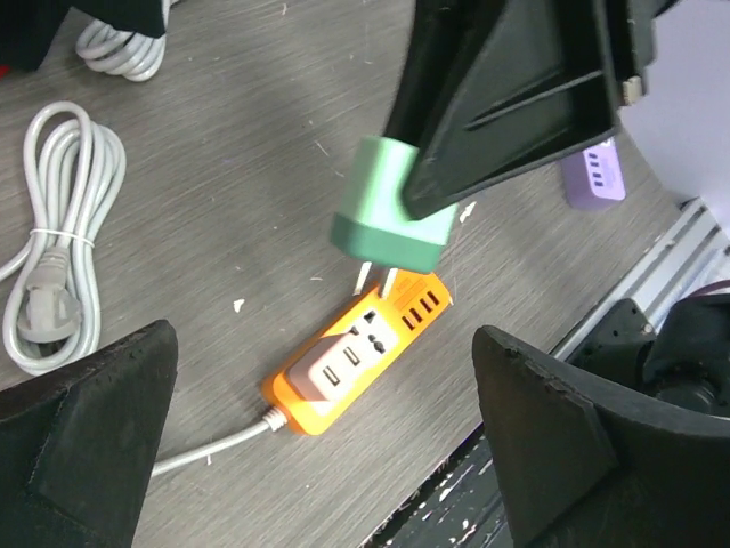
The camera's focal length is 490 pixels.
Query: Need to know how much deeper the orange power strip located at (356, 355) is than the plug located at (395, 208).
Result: around 12 centimetres
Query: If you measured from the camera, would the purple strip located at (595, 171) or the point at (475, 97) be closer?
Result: the point at (475, 97)
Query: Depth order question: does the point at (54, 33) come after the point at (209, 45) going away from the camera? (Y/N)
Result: N
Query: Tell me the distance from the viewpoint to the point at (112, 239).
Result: around 32 centimetres
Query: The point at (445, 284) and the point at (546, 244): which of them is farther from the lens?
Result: the point at (546, 244)
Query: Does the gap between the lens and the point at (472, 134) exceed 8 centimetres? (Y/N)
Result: Y
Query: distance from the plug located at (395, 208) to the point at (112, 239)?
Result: around 23 centimetres
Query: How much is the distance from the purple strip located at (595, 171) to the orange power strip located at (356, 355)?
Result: around 36 centimetres
